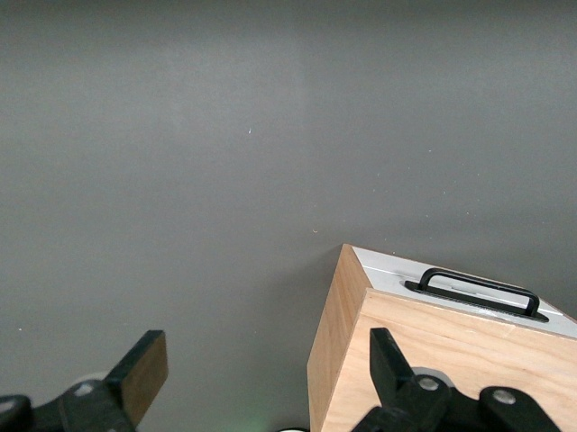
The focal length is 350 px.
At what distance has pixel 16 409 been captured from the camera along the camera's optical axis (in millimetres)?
98

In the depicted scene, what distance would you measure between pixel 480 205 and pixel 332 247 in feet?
0.87

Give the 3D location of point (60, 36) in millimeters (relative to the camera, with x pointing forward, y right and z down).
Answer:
(547, -364, -290)

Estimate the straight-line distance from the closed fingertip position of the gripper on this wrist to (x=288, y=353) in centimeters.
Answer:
52.6

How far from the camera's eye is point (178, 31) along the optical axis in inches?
21.43

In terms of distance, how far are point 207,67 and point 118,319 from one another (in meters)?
0.47

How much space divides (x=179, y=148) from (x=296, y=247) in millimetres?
257

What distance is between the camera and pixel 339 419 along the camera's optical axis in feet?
1.48

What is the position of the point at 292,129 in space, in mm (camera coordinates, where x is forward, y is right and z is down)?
(574, 2, -149)

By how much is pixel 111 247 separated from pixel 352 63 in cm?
51.6

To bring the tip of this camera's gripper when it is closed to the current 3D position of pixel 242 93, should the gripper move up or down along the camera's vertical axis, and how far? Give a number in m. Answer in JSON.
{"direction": "up", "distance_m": 0.267}

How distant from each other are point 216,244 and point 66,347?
0.36 metres

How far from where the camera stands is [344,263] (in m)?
0.56

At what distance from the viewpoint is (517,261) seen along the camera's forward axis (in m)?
0.62

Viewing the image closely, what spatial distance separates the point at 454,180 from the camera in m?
0.59

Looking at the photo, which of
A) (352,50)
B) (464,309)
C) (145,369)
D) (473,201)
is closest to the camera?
(145,369)

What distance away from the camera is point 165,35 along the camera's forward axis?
546 mm

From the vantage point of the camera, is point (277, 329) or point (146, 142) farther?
point (277, 329)

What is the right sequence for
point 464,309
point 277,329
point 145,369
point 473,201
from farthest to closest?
point 277,329
point 473,201
point 464,309
point 145,369

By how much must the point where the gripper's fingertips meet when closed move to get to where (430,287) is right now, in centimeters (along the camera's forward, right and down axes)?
(30.2, 19.7, 2.8)

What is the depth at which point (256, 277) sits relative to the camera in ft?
2.05

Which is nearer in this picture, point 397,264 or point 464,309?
point 464,309

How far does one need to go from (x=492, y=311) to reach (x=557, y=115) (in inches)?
14.22

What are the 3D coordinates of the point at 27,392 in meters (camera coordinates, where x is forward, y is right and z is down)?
(0.669, -0.509, 0.334)

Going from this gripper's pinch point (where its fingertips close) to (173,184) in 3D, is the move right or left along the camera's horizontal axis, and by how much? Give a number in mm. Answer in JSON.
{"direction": "left", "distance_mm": 189}

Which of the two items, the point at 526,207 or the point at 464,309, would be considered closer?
the point at 464,309

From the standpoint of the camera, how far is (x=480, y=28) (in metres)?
0.54
